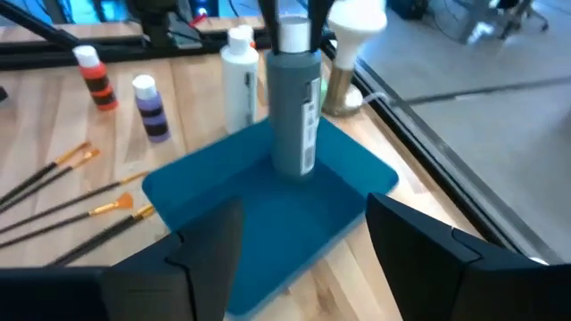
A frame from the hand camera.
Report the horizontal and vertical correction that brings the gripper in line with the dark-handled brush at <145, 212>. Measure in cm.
left by 18.3 cm and down by 13.5 cm
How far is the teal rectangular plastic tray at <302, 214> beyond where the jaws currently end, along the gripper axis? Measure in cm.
23.8 cm
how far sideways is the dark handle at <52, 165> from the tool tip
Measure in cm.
left by 32.5 cm
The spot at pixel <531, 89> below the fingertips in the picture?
no
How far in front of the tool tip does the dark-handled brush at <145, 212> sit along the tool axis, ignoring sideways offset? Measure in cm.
21.6 cm
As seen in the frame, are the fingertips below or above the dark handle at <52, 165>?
below
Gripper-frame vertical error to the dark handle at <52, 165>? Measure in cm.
down by 9.1 cm
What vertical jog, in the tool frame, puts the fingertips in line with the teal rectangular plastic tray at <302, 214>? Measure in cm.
down by 15.0 cm
